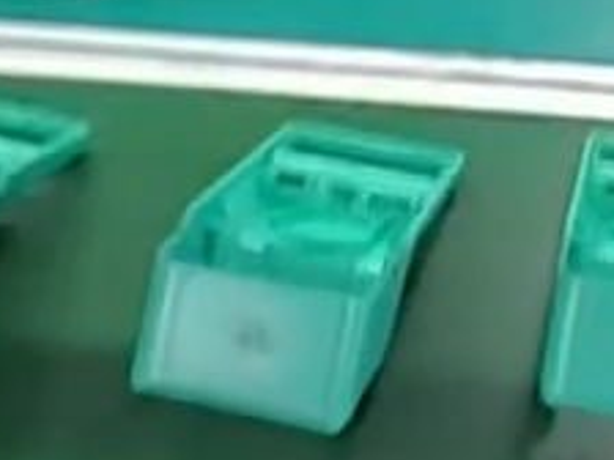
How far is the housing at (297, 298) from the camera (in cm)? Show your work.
Opposite edges: (328, 127), (262, 420)
Physical span ≈ 11.6 cm
Span in the image = √((328 − 262)² + (420 − 127)²) = 300 px
Focal length ≈ 1690 px
Distance = focal length × physical span ÷ span in the image = 1690 × 11.6 ÷ 300 = 65.3 cm
